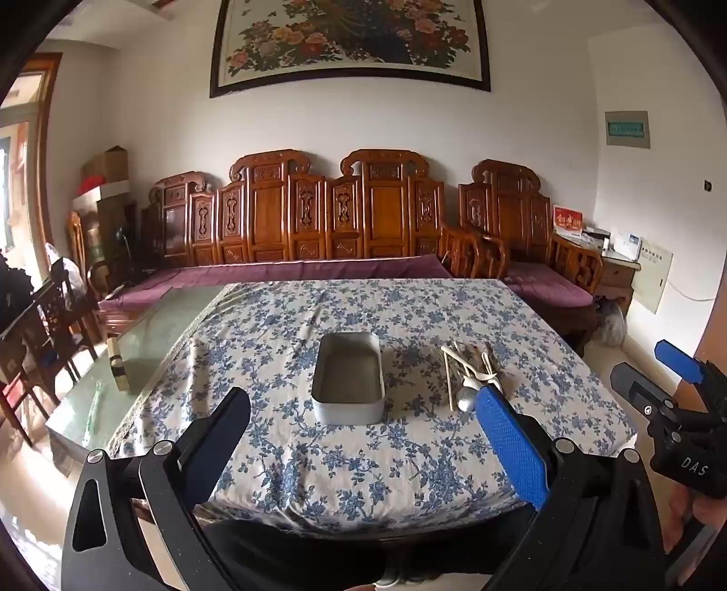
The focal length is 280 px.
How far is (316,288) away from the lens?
37.05 inches

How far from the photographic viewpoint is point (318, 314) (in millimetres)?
782

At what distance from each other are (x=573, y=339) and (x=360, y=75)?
1976mm

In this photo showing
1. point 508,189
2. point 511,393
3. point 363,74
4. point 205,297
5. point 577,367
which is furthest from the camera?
point 508,189

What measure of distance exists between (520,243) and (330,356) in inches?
61.64

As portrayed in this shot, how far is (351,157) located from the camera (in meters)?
1.456

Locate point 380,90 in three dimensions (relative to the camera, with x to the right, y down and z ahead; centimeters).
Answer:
(10.7, -131.3, 129.9)

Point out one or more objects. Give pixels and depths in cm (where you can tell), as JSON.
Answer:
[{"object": "table", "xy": [318, 455], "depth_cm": 38.7}, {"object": "empty grey rectangular tin", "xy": [349, 378], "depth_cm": 54.9}, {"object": "small wooden block", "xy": [119, 364]}]

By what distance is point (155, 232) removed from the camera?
5.029ft

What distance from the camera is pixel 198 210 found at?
152.2 centimetres

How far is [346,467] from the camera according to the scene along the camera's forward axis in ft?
1.209

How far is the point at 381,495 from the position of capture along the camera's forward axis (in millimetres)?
324

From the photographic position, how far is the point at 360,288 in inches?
37.01

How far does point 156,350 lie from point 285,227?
3.733 ft

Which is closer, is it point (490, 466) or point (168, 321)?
point (490, 466)

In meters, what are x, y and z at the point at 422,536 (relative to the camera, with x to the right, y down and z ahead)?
(0.105, 0.403, 0.368)

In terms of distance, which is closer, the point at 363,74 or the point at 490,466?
the point at 490,466

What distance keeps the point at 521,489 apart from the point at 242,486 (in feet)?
1.296
